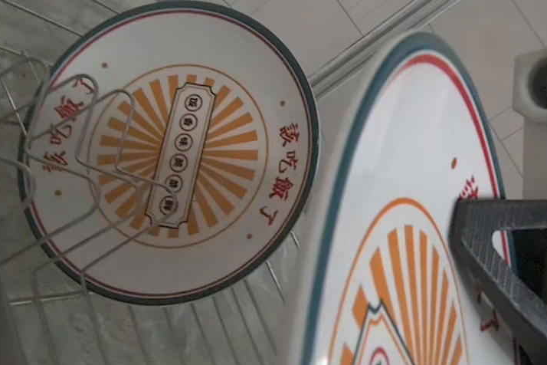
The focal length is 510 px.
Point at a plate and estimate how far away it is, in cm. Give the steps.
Position in the image: (168, 152)
Endpoints: (109, 296), (230, 10)
Span in the image = sqrt((230 - 109)^2 + (296 - 10)^2) = 311 px
Actual span ≈ 17.8 cm
Depth = focal length * actual span / span in the image = 510 * 17.8 / 311 = 29.2 cm
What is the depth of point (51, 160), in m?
0.312
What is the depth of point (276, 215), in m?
0.304
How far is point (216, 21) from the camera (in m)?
0.333
